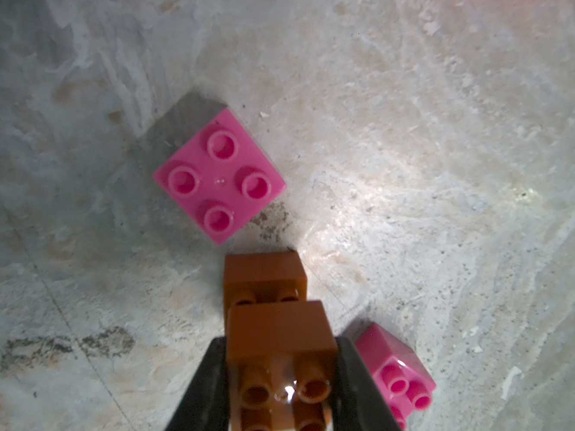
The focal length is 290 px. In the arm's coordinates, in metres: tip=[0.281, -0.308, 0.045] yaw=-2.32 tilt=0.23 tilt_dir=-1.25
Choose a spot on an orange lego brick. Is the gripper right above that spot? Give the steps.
Orange lego brick: pixel (282, 349)
Spot straight below the gripper: (279, 350)
Offset right in the picture ≈ 0.000 m
Offset up in the picture ≈ 0.013 m
Picture right, in the arm's axes = (cos(yaw), sin(yaw)) = (cos(-2.32), sin(-2.32)) = (-0.681, -0.732)
Picture up, in the arm's axes = (-sin(yaw), cos(yaw)) = (0.732, -0.681)
Move = offset right × picture right + offset up × picture up = 0.000 × (-0.681, -0.732) + 0.013 × (0.732, -0.681) = (0.010, -0.009) m
New position = tip + move = (0.281, -0.308) + (0.010, -0.009) = (0.291, -0.317) m
Length of the move = √(0.010² + (-0.009)²) = 0.013 m
Lined up (within 0.02 m)? 0.013 < 0.02, so yes
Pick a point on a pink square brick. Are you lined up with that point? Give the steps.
Pink square brick: pixel (219, 177)
Spot straight below the gripper: (279, 350)
Offset right in the picture ≈ -0.018 m
Offset up in the picture ≈ 0.052 m
Picture right, in the arm's axes = (cos(yaw), sin(yaw)) = (cos(-2.32), sin(-2.32)) = (-0.681, -0.732)
Picture up, in the arm's axes = (-sin(yaw), cos(yaw)) = (0.732, -0.681)
Move = offset right × picture right + offset up × picture up = -0.018 × (-0.681, -0.732) + 0.052 × (0.732, -0.681) = (0.050, -0.022) m
New position = tip + move = (0.281, -0.308) + (0.050, -0.022) = (0.331, -0.330) m
Length of the move = √(0.050² + (-0.022)²) = 0.055 m
Lined up (within 0.02 m)? 0.055 ≥ 0.02, so no
